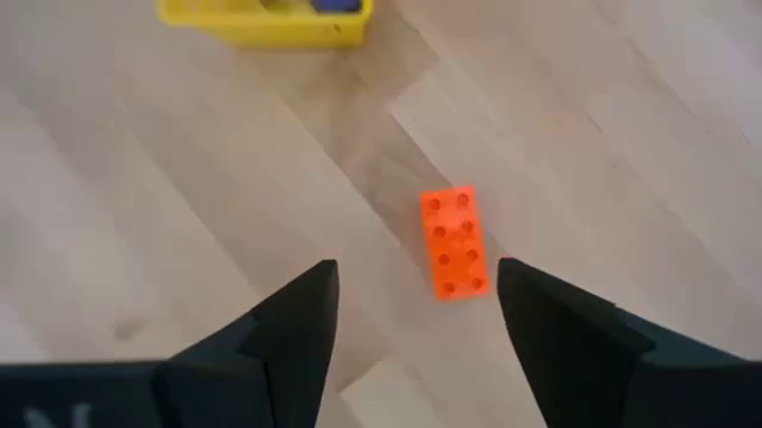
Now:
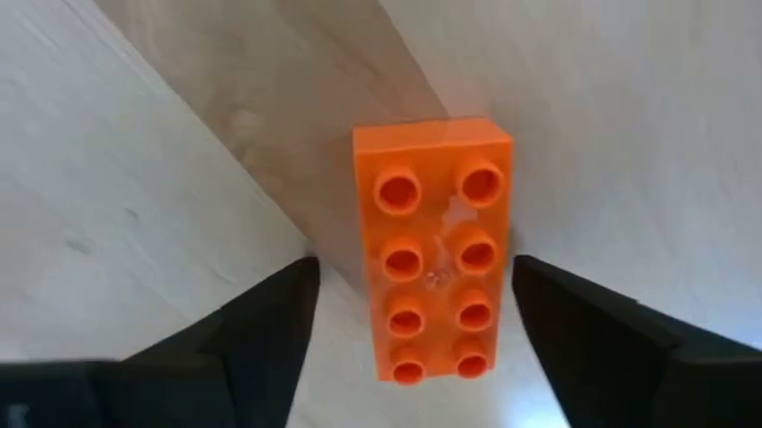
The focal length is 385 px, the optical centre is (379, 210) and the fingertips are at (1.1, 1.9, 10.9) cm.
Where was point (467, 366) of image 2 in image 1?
[476, 282]
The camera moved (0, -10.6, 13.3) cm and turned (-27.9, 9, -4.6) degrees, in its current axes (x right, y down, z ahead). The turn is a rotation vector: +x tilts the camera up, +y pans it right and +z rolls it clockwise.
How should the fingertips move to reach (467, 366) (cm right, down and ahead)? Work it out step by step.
In image 1: (476, 282)
Lens distortion: small
With the camera's turn undone = (476, 282) rotated by (27.9, -9, 4.6) degrees = (416, 96)
Disparity in y = 96 − 366 = -270 px
Pixels from centre = 96 − 210 = -114 px
Depth = (focal length × move down − pixels from centre × move ahead) ÷ disparity = (385 × (-10.6) − (-114) × 13.3) ÷ (-270) = (-4081 − (-1516.2)) ÷ (-270) = -2564.8 ÷ (-270) = 9.5 cm
Right of the camera = (x − centre x) × depth ÷ focal length = (467 − 379) × 9.5 ÷ 385 = 2.2 cm
Down from the camera = (y − centre y) × depth ÷ focal length = (366 − 210) × 9.5 ÷ 385 = 3.8 cm
From the fingertips = (right, down, depth) − fingertips = (2.2, 3.8, 9.5) − (1.1, 1.9, 10.9) = (1.1, 1.9, -1.4) cm
If I closed now, would that point be between the fingertips? maybe
